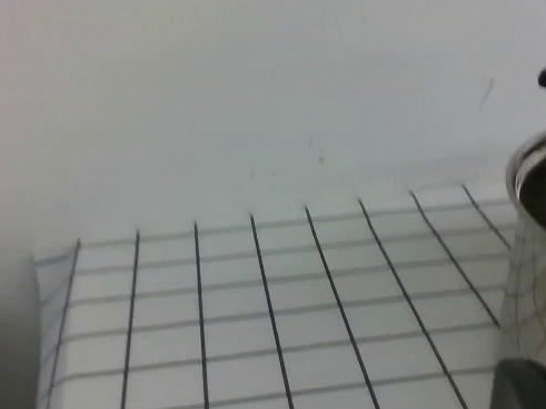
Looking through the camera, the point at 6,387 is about 0.646 metres away.
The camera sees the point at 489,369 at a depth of 0.427 metres.
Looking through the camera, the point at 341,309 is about 0.492 metres away.
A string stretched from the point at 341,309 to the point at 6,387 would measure 0.358 metres.
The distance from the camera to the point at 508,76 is 0.611 metres.
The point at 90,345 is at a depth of 0.471 metres.
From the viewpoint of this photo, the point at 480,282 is 0.510 metres away.
